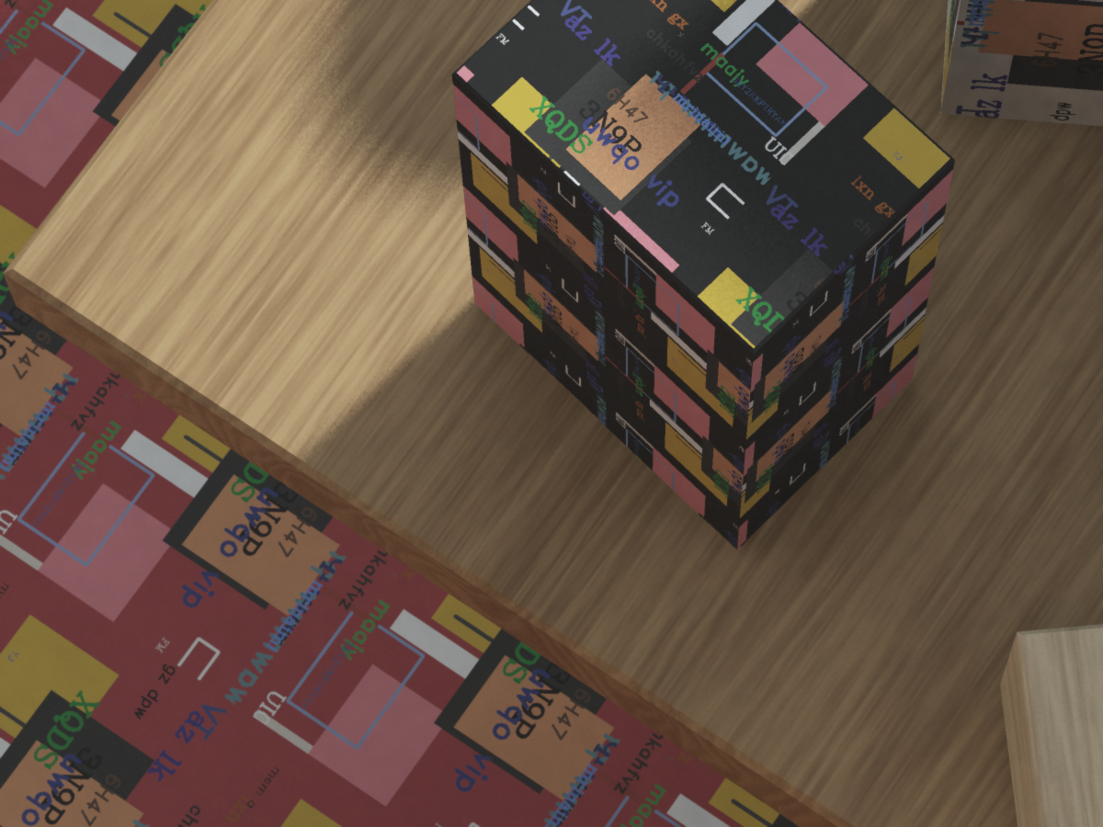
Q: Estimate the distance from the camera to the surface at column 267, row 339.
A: ~114.1 centimeters
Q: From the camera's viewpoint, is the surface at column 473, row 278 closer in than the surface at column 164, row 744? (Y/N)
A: Y
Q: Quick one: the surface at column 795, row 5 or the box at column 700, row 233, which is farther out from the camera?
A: the surface at column 795, row 5
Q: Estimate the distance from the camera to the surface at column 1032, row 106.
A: ~114.6 centimeters
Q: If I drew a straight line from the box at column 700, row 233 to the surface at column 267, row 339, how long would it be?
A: ~19.3 centimeters
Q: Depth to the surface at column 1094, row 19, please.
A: ~108.9 centimeters
